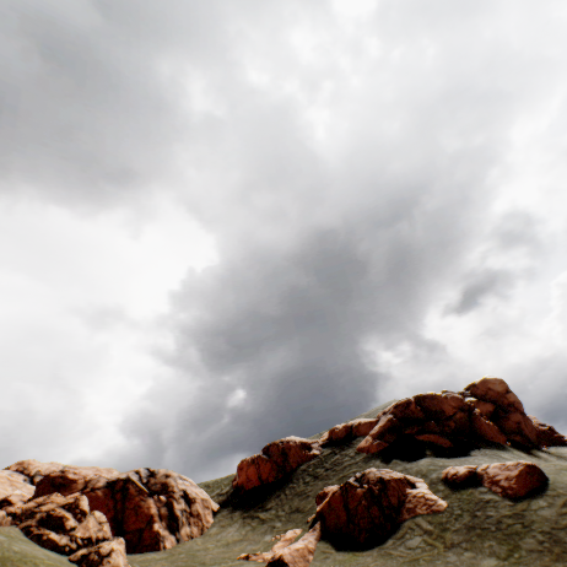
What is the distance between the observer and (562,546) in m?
13.8

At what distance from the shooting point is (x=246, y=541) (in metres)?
22.8

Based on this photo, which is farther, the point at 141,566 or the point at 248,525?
the point at 248,525

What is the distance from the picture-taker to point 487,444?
1104 inches

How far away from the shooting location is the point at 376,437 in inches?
1145

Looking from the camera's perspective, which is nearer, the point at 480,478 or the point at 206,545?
the point at 480,478

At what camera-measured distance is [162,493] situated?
26.8m

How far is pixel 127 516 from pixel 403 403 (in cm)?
2172

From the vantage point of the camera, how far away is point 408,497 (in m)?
20.3

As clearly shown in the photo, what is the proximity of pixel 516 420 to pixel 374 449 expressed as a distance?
17.1 metres

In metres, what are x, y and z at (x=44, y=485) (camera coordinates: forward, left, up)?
(26.20, 16.40, -14.26)

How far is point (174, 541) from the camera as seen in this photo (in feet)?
79.0

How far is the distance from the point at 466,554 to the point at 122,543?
55.1ft

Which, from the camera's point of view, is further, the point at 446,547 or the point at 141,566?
the point at 141,566

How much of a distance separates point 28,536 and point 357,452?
21.3m

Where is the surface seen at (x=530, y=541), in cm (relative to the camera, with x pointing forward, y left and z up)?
(1449, -1003, -1062)

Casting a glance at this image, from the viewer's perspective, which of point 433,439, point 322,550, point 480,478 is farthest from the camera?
point 433,439

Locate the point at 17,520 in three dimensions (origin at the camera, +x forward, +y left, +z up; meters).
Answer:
(19.15, 13.45, -12.31)

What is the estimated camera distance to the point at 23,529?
18193 mm

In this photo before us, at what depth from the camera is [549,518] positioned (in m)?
15.5

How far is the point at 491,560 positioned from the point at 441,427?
1496 centimetres

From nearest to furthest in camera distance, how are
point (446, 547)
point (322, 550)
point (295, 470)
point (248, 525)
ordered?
point (446, 547), point (322, 550), point (248, 525), point (295, 470)

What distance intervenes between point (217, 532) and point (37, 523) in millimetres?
11898
